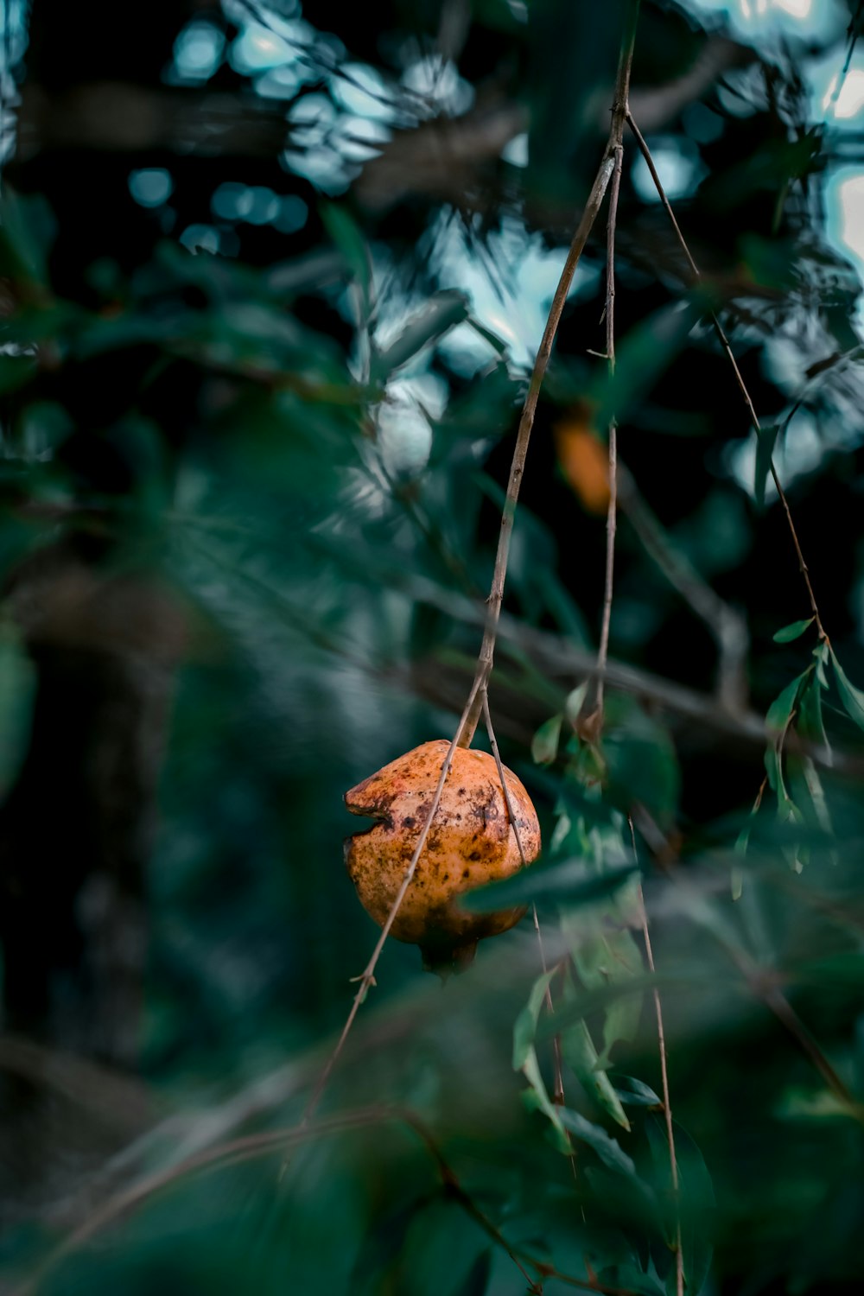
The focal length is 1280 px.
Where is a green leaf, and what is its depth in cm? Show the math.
Location: (549, 886)
Endpoints: (459, 901), (638, 870)
Span in pixels = sqrt((638 - 459)^2 + (901 - 870)^2) = 182 px
Real span: about 6.1 cm
Distance from the camera = focal length * real span / span in pixels = 1280 * 6.1 / 182 = 42.9 cm
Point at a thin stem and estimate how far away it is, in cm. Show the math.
Location: (524, 435)
Endpoints: (462, 741), (607, 150)
Span in pixels = sqrt((607 - 462)^2 + (741 - 150)^2) = 609 px
Real span: about 21.3 cm
Distance from the camera = focal length * real span / span in pixels = 1280 * 21.3 / 609 = 44.8 cm
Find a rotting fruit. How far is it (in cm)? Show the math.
Location: (446, 848)
Endpoints: (430, 967), (446, 741)
Span in pixels = sqrt((446 - 430)^2 + (967 - 741)^2) = 227 px
Real span: about 8.6 cm
Distance from the camera = focal length * real span / span in pixels = 1280 * 8.6 / 227 = 48.5 cm
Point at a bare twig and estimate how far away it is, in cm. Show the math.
Location: (610, 450)
Endpoints: (600, 720), (620, 144)
Span in pixels = sqrt((620 - 600)^2 + (720 - 144)^2) = 576 px
Real span: about 21.5 cm
Distance from the camera = focal length * real span / span in pixels = 1280 * 21.5 / 576 = 47.8 cm
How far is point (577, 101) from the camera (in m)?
0.419
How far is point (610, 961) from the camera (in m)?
0.512
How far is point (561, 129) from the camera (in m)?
0.424
